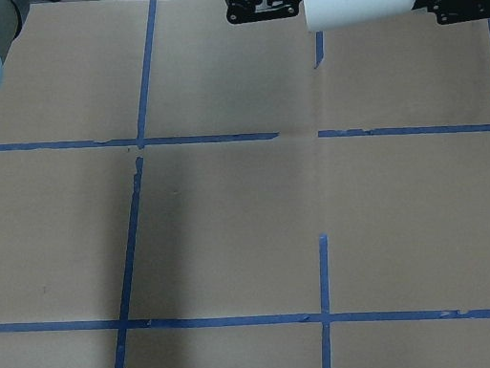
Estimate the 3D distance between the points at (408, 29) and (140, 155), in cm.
40.9
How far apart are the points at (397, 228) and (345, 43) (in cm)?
27.9
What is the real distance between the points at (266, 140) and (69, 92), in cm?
29.2
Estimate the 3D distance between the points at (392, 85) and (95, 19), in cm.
44.9
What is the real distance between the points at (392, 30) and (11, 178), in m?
0.554
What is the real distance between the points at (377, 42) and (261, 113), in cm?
19.5
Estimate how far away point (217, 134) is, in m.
0.895
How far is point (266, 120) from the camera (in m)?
0.897
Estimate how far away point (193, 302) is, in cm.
80.1
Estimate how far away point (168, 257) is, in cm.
82.7
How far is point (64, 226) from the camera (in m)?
0.850
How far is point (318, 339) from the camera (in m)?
0.774
